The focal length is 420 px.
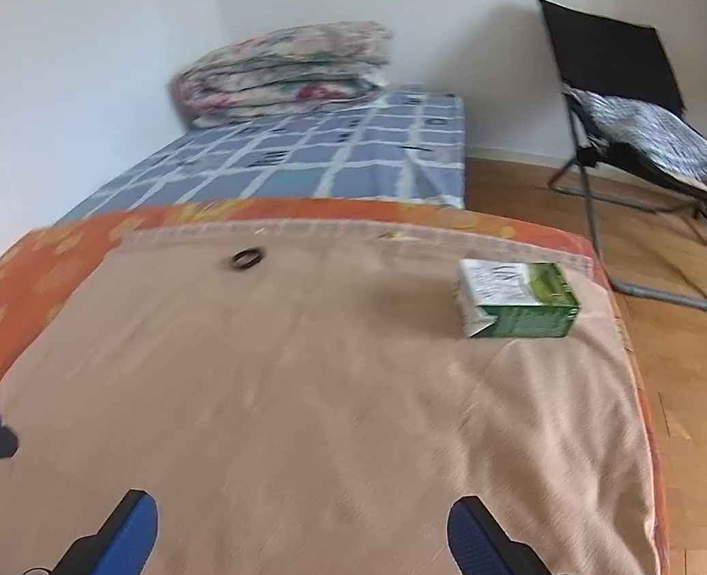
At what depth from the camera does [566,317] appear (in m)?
0.351

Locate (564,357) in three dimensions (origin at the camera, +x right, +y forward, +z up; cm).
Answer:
(19.4, 34.6, -5.3)

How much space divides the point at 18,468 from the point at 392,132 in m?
1.063

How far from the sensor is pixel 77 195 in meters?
1.014

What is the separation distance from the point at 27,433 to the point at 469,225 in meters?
0.602

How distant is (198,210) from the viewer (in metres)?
0.687

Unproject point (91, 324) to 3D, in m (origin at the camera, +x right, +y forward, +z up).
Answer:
(-0.309, 0.429, -0.031)

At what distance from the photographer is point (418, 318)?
39.0cm

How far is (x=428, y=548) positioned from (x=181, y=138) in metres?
1.515

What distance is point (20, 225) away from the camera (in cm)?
82.5

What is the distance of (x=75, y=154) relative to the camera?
988 millimetres

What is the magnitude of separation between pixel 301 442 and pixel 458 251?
0.943 feet

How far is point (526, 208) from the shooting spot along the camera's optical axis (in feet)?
4.439

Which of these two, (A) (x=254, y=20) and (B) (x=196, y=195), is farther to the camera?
(A) (x=254, y=20)

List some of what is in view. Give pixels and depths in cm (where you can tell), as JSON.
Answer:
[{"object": "ring", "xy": [248, 259]}, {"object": "carton", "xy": [521, 300], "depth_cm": 34.7}]

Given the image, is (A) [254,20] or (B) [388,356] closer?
(B) [388,356]

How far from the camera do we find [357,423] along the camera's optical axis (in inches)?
11.87

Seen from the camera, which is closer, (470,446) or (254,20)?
(470,446)
